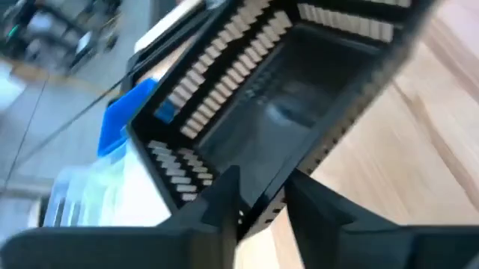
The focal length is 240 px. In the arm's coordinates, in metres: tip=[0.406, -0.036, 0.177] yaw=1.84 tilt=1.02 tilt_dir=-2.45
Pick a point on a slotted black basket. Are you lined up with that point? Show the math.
Slotted black basket: at (283, 70)
Going straight down, the gripper lands at: (352, 234)
Offset right in the image ≈ 0.004 m
Offset up in the image ≈ 0.092 m
Image right, in the arm's axes = (cos(yaw), sin(yaw)) = (cos(1.84), sin(1.84)) = (-0.266, 0.964)
Image up, in the arm's axes = (-sin(yaw), cos(yaw)) = (-0.964, -0.266)
Move = offset right * image right + offset up * image up = 0.004 * (-0.266, 0.964) + 0.092 * (-0.964, -0.266) = (-0.090, -0.021) m
New position = tip + move = (0.406, -0.036) + (-0.090, -0.021) = (0.316, -0.057) m
Distance to move = sqrt((-0.090)^2 + (-0.021)^2) = 0.092 m
Lined up (within 0.02 m)? 0.092 >= 0.02, so no
